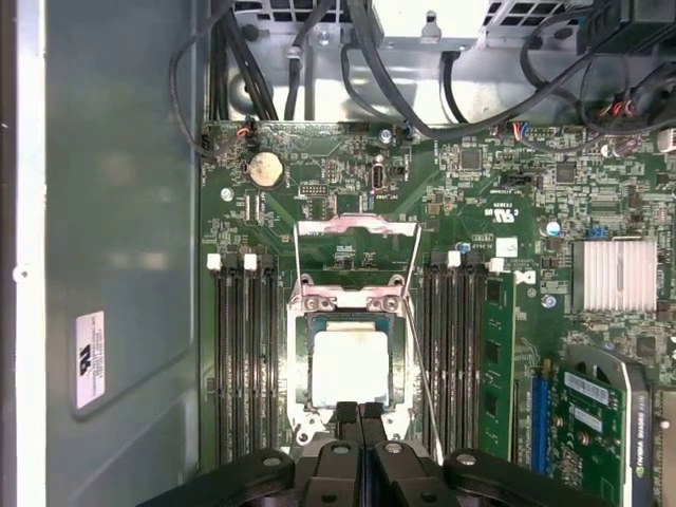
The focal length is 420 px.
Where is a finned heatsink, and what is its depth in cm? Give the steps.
Pixel: (616, 271)
Opposite edges: (574, 275), (656, 275)
Apparent size = 656 - 574 = 82 px
True size ≈ 4.6 cm
Distance from the camera = focal length · true size / apparent size = 420 · 4.6 / 82 = 23.6 cm
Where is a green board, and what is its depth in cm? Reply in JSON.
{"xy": [482, 190], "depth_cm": 25.2}
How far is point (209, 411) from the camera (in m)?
0.250
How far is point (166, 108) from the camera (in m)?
0.203
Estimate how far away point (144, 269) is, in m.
0.181
